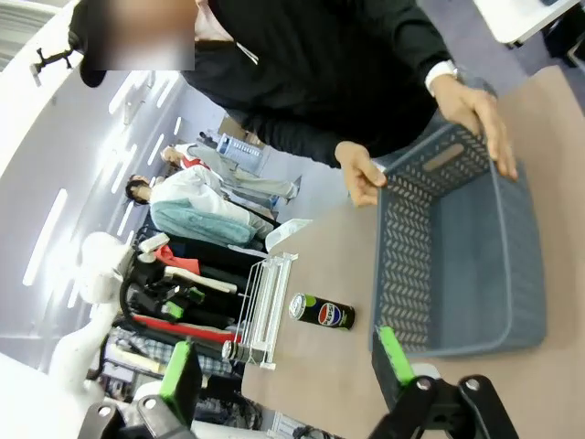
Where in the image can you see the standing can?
(322,312)

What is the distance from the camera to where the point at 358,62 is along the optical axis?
0.589 metres

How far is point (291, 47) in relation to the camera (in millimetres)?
553

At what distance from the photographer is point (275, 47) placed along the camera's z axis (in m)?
0.554

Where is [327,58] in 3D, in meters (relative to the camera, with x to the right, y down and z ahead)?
(0.076, -0.325, 0.576)

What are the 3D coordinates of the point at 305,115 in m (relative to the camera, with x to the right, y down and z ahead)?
(0.040, -0.249, 0.698)

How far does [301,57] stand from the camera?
1.868 feet

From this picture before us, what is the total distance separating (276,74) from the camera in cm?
60.3

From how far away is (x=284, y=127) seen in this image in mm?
725

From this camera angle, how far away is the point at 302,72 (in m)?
0.595

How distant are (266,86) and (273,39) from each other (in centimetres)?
10.3

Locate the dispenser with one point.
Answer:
(267,306)

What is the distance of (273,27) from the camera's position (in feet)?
1.735

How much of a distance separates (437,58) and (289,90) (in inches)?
11.83

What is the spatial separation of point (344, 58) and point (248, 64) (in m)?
0.185
